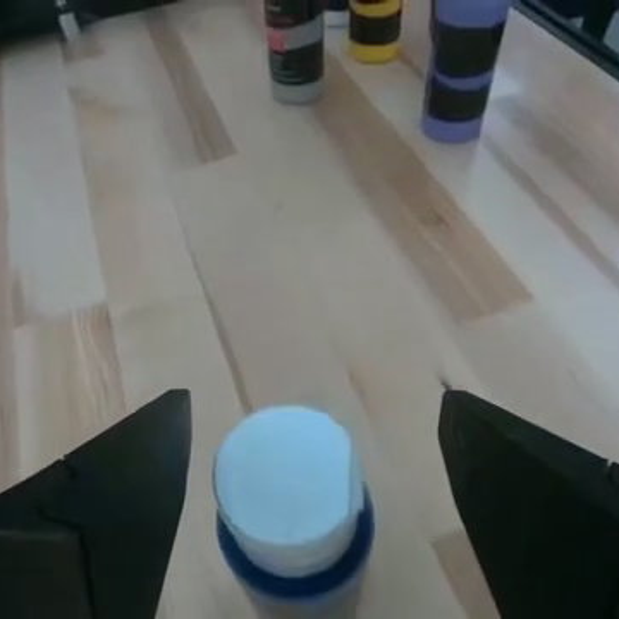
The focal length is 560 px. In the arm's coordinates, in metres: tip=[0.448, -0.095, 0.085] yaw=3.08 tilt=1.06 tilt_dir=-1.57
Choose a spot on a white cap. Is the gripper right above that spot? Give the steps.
White cap: at (291, 490)
Going straight down, the gripper lands at: (343, 560)
Error right in the picture ≈ -0.008 m
Error up in the picture ≈ -0.018 m, after correcting for the viewing angle (in raw pixels, the point is above the landing spot)
Picture right, in the arm's axes = (cos(yaw), sin(yaw)) = (cos(3.08), sin(3.08)) = (-0.998, 0.062)
Picture up, in the arm's axes = (-sin(yaw), cos(yaw)) = (-0.062, -0.998)
Move = error right × picture right + error up × picture up = -0.008 × (-0.998, 0.062) + (-0.018) × (-0.062, -0.998) = (0.009, 0.017) m
Target = tip + move = (0.448, -0.095) + (0.009, 0.017) = (0.457, -0.078) m
Distance to move = √(0.009² + 0.017²) = 0.019 m
Lined up (within 0.02 m)? 0.019 < 0.02, so yes
